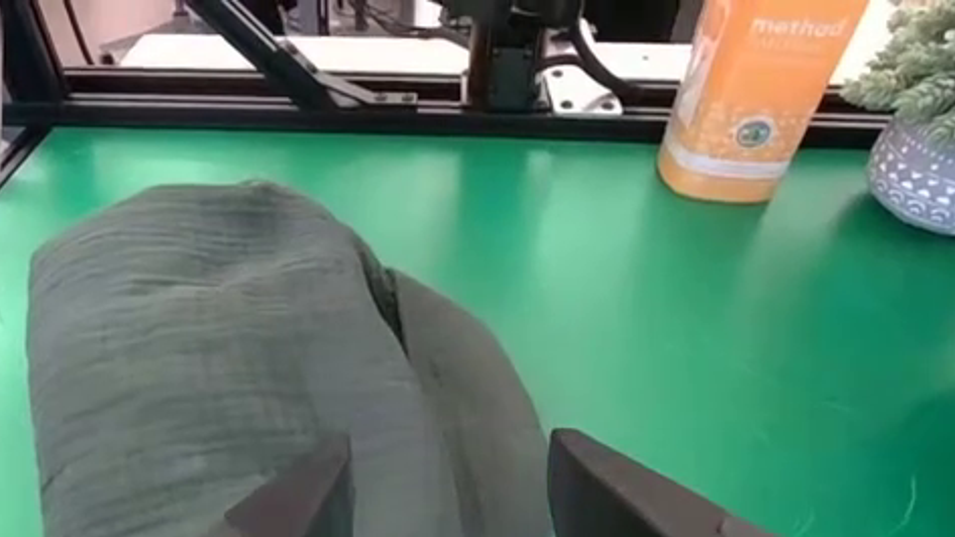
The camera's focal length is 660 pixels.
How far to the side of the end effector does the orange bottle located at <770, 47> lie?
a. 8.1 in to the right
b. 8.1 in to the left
a.

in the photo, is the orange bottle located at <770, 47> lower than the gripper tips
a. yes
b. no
b.

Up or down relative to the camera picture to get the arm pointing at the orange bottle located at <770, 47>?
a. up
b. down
a.

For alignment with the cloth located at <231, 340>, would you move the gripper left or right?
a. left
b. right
a.

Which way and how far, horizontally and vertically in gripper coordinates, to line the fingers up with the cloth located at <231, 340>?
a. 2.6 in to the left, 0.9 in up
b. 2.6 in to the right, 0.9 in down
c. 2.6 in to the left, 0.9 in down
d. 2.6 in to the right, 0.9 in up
c.

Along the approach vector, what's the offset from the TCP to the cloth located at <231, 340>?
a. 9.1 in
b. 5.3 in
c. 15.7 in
b.

